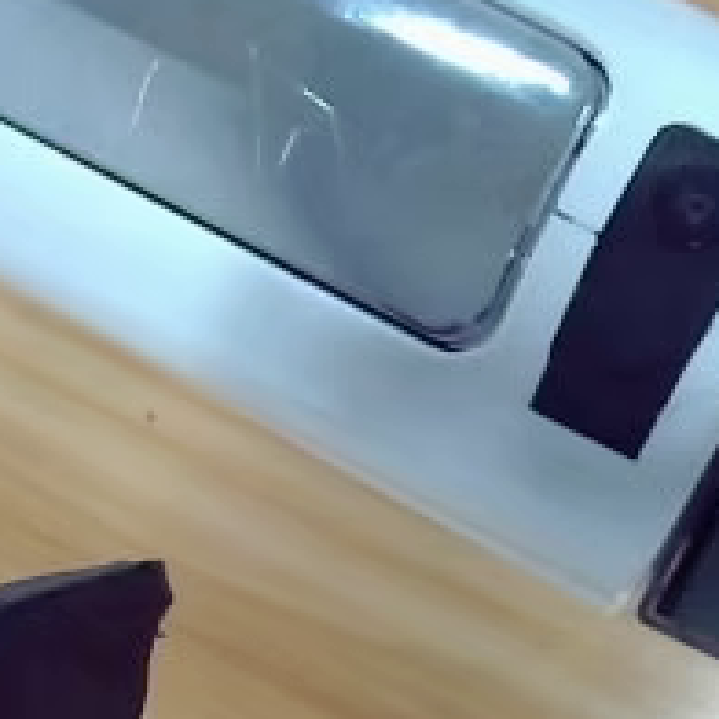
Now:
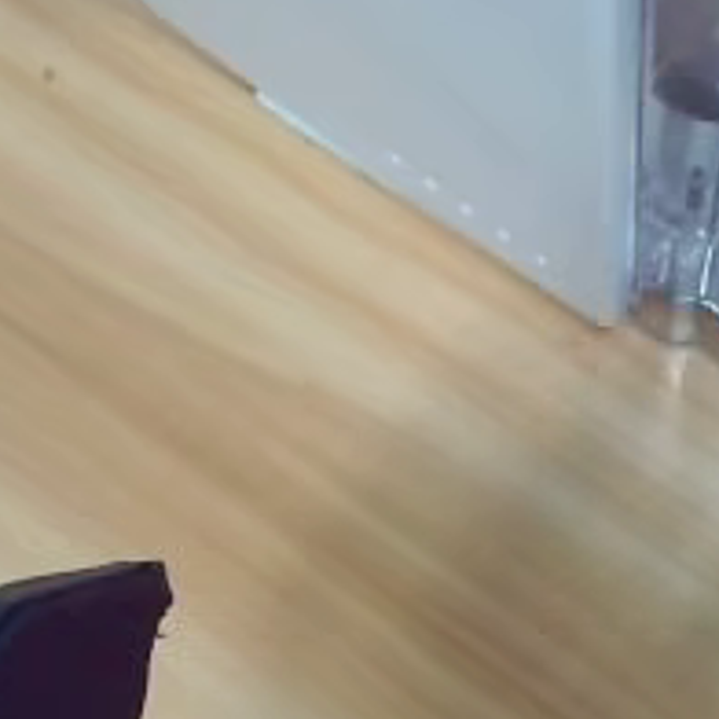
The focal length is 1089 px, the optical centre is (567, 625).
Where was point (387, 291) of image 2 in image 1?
[456, 569]
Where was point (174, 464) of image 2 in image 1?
out of view
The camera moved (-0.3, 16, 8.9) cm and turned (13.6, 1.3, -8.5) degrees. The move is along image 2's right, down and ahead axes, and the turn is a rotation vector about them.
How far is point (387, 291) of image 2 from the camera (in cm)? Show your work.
Match in image 1: (456, 569)
Lens distortion: small
Without the rotation = (456, 569) rotated by (-13.6, -1.3, 8.5) degrees = (419, 811)
Parallax in y = 811 - 291 = 520 px
Pixels from centre = 811 - 625 = 186 px
Depth = (focal length * move down - pixels from centre * move ahead) / parallax = (1089 * 16 - 186 * 8.9) / 520 = (17424 - 1655.4) / 520 = 15768.6 / 520 = 30.3 cm
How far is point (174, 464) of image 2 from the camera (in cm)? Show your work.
Match in image 1: out of view, so can't triangulate
Depth by eye ~ 29.8 cm
